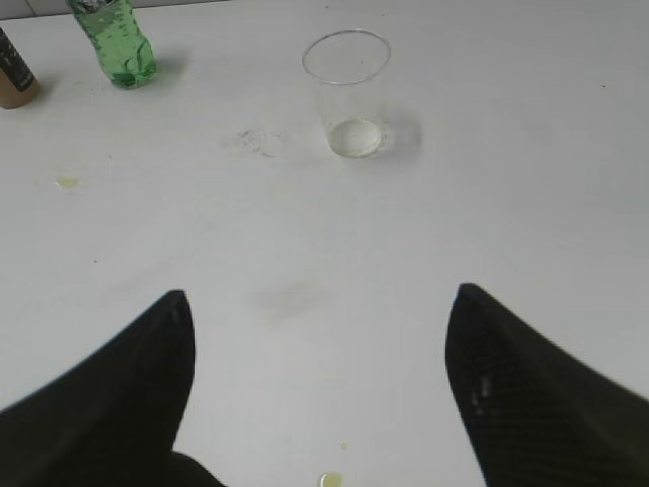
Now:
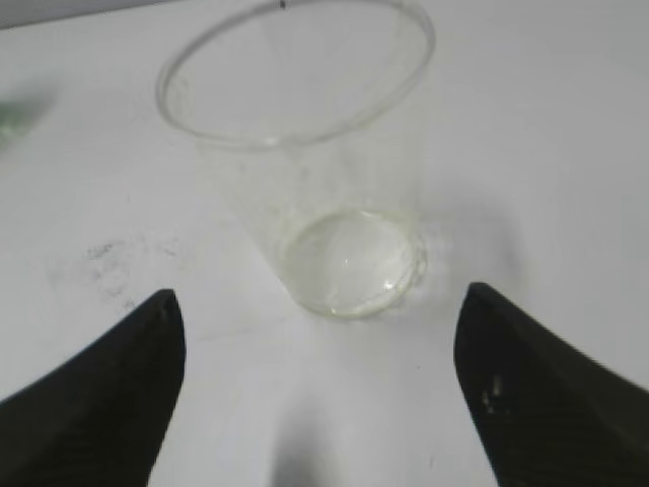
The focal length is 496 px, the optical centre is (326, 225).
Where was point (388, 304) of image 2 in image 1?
[371, 152]
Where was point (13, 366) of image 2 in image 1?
[219, 174]
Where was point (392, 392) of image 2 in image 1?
[372, 177]
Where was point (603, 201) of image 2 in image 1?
[458, 116]
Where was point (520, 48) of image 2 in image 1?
[438, 47]
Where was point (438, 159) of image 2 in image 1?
[394, 99]
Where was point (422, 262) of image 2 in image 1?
[384, 138]
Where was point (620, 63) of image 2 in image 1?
[481, 57]
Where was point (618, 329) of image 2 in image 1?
[451, 158]
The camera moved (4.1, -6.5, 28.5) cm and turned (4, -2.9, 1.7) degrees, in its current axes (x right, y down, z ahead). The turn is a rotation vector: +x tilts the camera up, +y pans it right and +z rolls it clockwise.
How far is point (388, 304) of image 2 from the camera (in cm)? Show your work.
In image 1: (371, 152)
Lens distortion: small
With the camera's turn undone = (371, 152) rotated by (-4, 2.9, -1.7) degrees = (394, 185)
Disparity in y = 185 − 304 = -119 px
Pixels from centre = 185 − 225 = -40 px
Depth = (focal length × move down − pixels from centre × move ahead) ÷ disparity = (496 × (-6.5) − (-40) × 28.5) ÷ (-119) = (-3224 − (-1140)) ÷ (-119) = -2084 ÷ (-119) = 17.5 cm
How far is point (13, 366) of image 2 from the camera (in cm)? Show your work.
In image 1: (219, 174)
Lens distortion: small
With the camera's turn undone = (219, 174) rotated by (-4, 2.9, -1.7) degrees = (245, 212)
Disparity in x = 245 − 13 = 232 px
Pixels from centre = 245 − 326 = -81 px
Depth = (focal length × move right − pixels from centre × move ahead) ÷ disparity = (496 × 4.1 − (-81) × 28.5) ÷ 232 = (2033.6 − (-2308.5)) ÷ 232 = 4342.1 ÷ 232 = 18.7 cm
